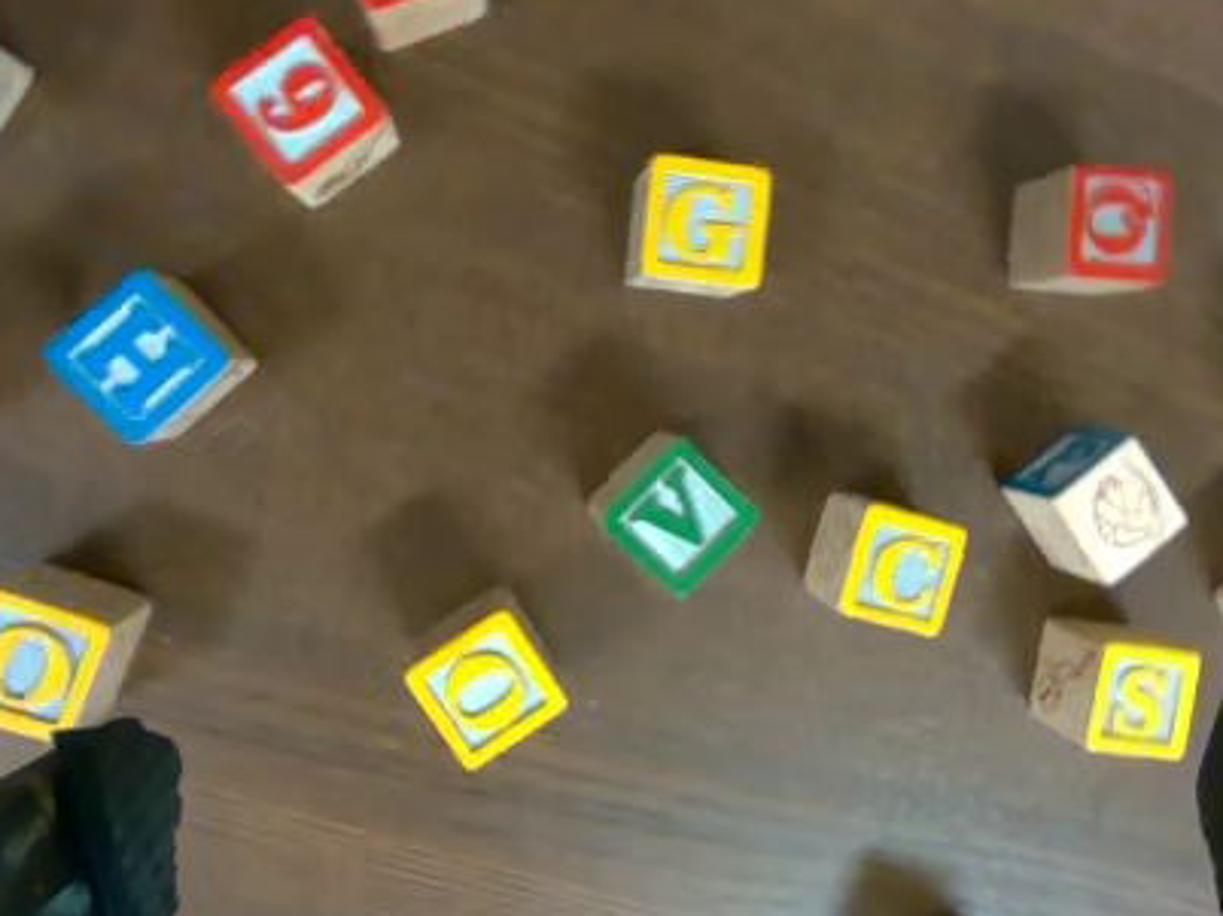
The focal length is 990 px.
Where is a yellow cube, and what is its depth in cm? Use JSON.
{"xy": [701, 196], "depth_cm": 24.6}
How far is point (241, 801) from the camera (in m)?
0.264
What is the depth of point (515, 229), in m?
0.271
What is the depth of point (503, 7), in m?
0.272
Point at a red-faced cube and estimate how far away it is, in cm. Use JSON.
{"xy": [296, 98], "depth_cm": 23.1}
